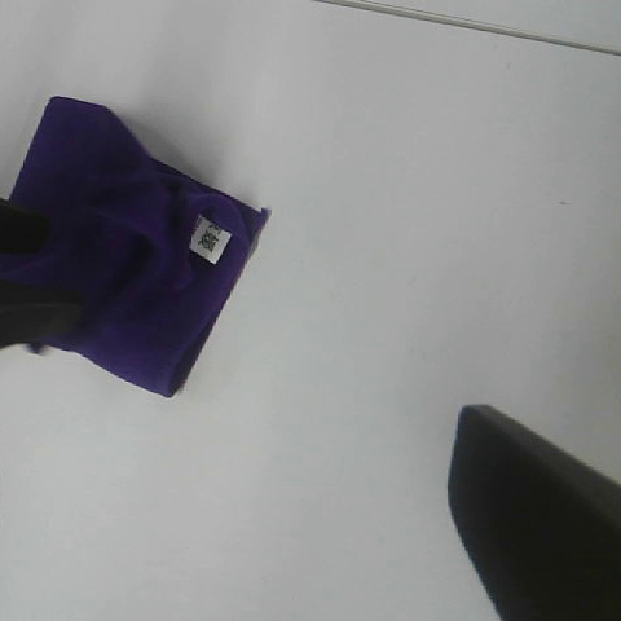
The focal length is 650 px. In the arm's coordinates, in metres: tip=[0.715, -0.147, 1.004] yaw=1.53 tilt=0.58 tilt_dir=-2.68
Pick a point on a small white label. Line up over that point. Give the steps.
Small white label: at (210, 239)
Going straight down, the gripper lands at: (345, 403)
Error right in the image: about -0.075 m
Error up in the image: about 0.094 m
Image right, in the arm's axes = (cos(yaw), sin(yaw)) = (cos(1.53), sin(1.53)) = (0.041, 0.999)
Image up, in the arm's axes = (-sin(yaw), cos(yaw)) = (-0.999, 0.041)
Move = error right * image right + error up * image up = -0.075 * (0.041, 0.999) + 0.094 * (-0.999, 0.041) = (-0.097, -0.071) m
Target = tip + move = (0.715, -0.147) + (-0.097, -0.071) = (0.618, -0.218) m
Distance to move = sqrt((-0.097)^2 + (-0.071)^2) = 0.120 m
Lined up to begin with (within 0.02 m)? 0.120 >= 0.02, so no
